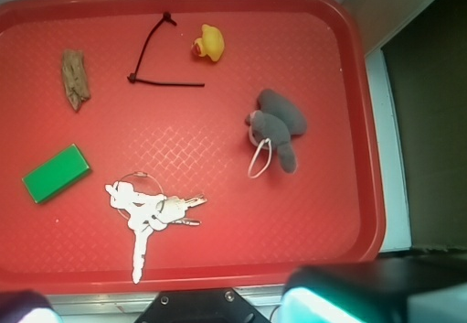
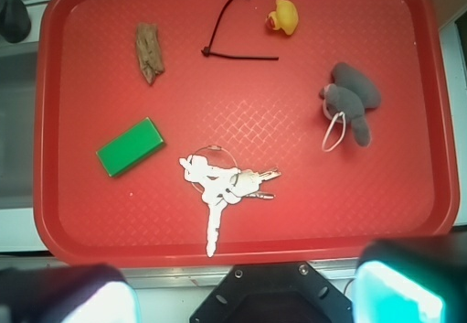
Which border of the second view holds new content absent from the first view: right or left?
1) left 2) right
1
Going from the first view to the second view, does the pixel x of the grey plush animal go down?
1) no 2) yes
1
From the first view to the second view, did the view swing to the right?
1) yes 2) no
2
